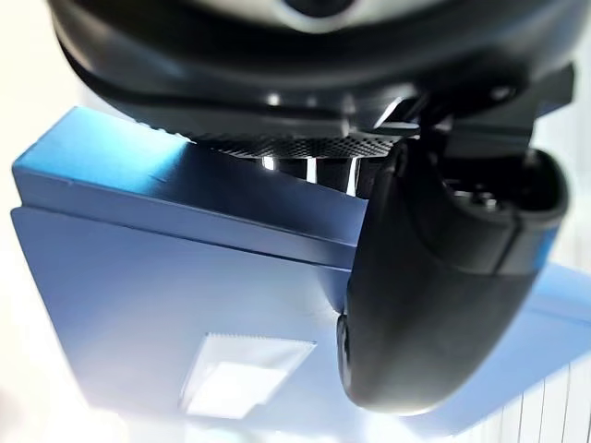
Camera distance of pixel (231,269), in meters?
Answer: 0.085 m.
Pixel (226,181) is how far from the camera, in meters?
Answer: 0.082 m.
Do you have the folder in sight? (yes/no)
Answer: Yes.
From the camera, how far is the white label, in meters?
Answer: 0.141 m.
